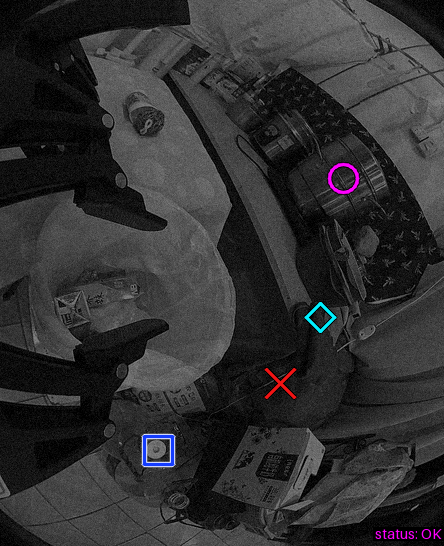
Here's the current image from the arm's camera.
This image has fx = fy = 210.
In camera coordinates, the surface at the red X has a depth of 55 cm.
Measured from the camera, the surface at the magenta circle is 50 cm away.
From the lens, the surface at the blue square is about 37 cm away.
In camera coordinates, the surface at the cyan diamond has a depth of 40 cm.
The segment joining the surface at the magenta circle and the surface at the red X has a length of 64 cm.
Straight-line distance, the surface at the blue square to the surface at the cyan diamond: 50 cm.
